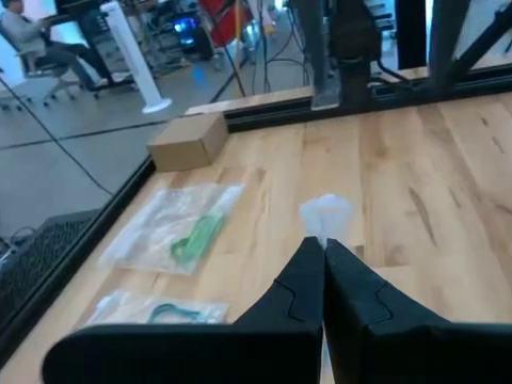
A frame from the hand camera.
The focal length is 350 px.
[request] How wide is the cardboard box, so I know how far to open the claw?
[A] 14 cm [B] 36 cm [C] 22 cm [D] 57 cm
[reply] A
